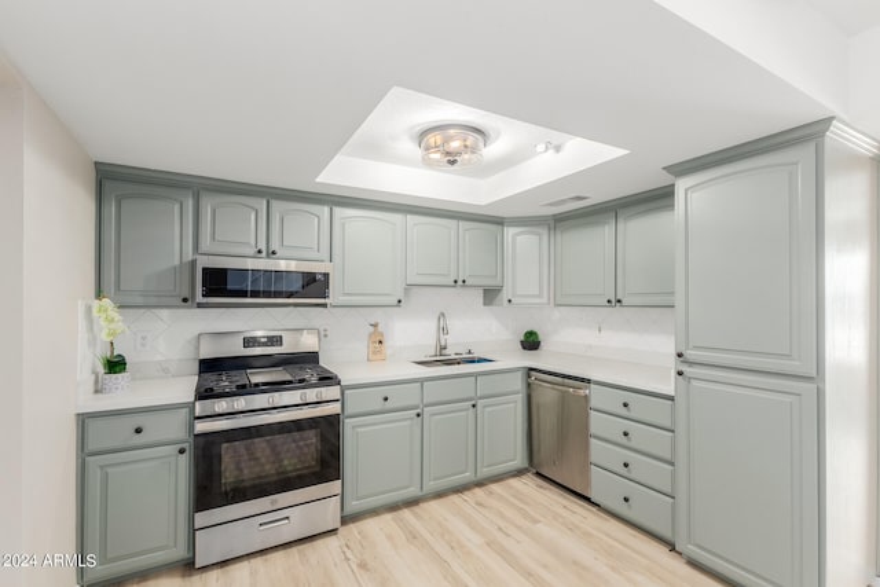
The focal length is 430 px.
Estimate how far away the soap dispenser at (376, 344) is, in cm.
344.7
